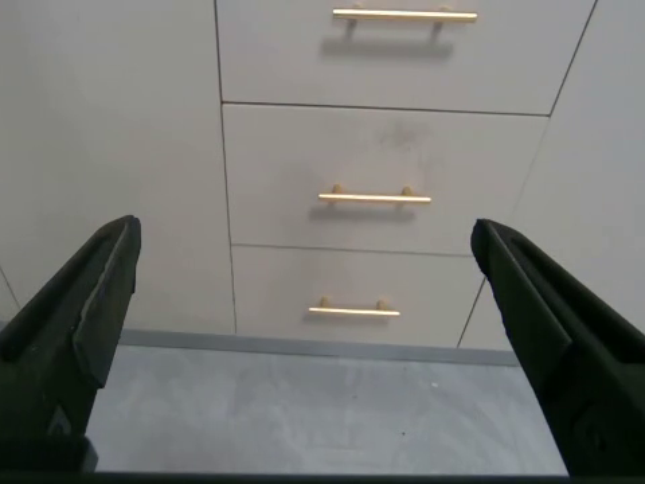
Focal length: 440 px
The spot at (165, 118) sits 0.535 metres from the camera.
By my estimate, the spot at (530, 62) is 0.520 metres from the camera.
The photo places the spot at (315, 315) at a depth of 0.746 metres.
